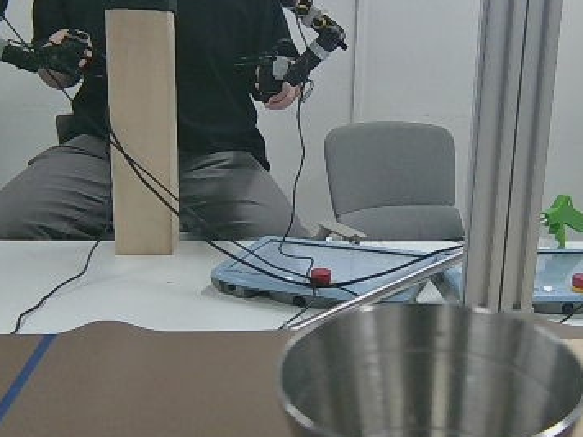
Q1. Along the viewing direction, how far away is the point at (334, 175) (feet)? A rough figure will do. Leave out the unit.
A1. 7

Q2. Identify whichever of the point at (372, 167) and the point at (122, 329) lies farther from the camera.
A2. point at (372, 167)

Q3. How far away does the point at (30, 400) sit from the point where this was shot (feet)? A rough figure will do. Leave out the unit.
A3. 2

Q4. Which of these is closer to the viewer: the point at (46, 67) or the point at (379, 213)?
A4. point at (46, 67)

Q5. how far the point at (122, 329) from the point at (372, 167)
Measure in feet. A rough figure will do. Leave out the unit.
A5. 5

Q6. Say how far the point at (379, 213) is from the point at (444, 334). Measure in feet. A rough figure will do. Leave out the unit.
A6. 6

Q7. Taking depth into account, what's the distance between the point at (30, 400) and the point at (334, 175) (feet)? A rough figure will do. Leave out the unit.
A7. 5

